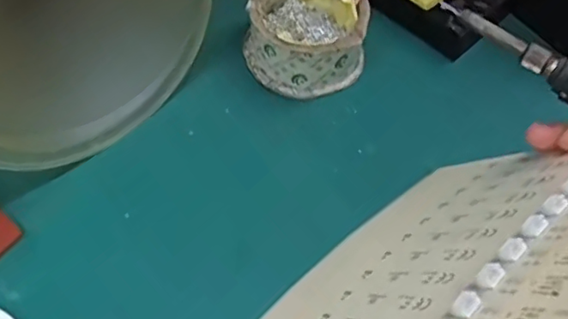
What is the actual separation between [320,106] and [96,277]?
0.184m

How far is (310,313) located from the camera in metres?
0.289

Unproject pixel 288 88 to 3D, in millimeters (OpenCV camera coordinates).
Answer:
(4, -52, 422)

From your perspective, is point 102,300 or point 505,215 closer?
point 505,215

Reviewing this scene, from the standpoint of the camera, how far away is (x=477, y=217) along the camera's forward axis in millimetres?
270

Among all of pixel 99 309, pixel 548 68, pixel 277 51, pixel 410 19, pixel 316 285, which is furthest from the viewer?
pixel 410 19

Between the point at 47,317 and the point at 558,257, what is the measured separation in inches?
10.90

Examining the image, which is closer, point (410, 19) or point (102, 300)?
point (102, 300)

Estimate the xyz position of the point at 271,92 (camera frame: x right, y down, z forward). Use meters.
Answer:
(-0.009, -0.050, 0.426)

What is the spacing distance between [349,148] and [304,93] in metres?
0.054

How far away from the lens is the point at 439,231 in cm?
28.2

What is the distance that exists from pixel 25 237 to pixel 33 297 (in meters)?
0.037

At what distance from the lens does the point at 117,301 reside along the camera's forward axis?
1.169 feet

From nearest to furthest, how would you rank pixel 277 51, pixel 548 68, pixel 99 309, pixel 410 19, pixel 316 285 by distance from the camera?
pixel 548 68
pixel 316 285
pixel 99 309
pixel 277 51
pixel 410 19

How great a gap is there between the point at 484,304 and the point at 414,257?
2.83 inches

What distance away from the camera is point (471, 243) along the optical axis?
0.817 feet

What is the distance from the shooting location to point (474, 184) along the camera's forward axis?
1.033 feet

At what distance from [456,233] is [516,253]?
0.170 ft

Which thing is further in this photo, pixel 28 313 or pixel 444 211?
pixel 28 313

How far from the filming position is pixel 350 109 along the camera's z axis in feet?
1.385

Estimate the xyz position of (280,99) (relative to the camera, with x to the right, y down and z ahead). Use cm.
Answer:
(-0.2, -4.4, 42.2)

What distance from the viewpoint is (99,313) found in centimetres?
35.2

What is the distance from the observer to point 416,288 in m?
0.244
